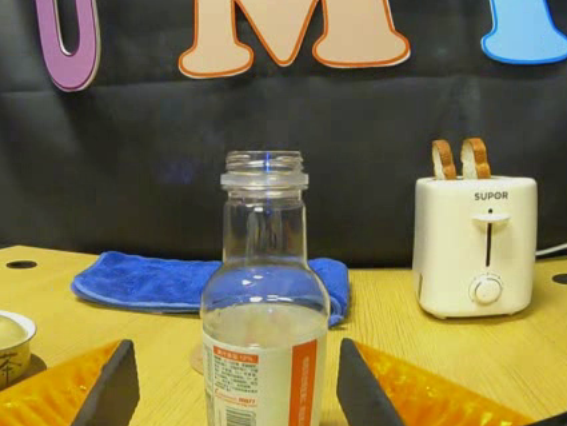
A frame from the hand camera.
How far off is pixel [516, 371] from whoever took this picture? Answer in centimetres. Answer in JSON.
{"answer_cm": 29.1}
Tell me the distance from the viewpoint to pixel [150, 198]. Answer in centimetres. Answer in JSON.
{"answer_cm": 69.6}
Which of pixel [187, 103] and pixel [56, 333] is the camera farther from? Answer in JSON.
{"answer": "pixel [187, 103]"}
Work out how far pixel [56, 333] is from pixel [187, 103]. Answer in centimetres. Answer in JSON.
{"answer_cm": 43.9}
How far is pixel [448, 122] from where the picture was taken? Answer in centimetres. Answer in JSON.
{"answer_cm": 58.6}
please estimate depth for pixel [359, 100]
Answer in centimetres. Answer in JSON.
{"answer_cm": 59.9}
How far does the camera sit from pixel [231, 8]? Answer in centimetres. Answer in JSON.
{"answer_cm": 59.4}
